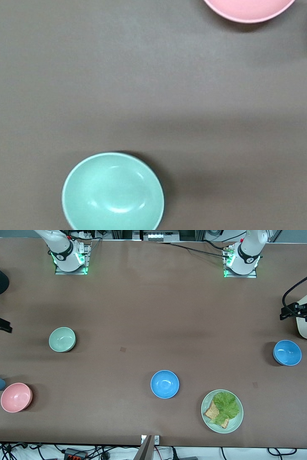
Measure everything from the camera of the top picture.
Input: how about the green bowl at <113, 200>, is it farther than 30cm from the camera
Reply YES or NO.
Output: YES
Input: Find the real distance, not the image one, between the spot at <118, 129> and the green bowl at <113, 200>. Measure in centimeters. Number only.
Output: 10.6
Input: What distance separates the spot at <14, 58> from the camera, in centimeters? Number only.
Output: 47.6
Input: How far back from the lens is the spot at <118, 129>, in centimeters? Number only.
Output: 47.3
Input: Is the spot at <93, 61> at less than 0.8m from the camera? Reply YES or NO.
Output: YES
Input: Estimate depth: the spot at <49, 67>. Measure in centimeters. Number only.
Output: 47.2
